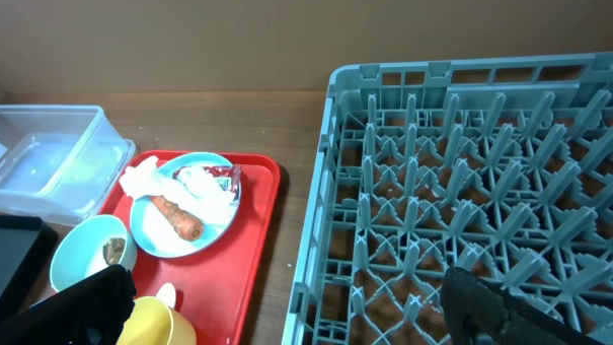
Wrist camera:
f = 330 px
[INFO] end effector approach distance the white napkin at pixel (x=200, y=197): 14.4 in
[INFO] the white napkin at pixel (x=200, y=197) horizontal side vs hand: left
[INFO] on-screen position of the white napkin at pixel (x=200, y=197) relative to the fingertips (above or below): above
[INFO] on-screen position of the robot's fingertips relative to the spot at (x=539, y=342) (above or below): above
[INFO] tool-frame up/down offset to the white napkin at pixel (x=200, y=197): down 7.5 in
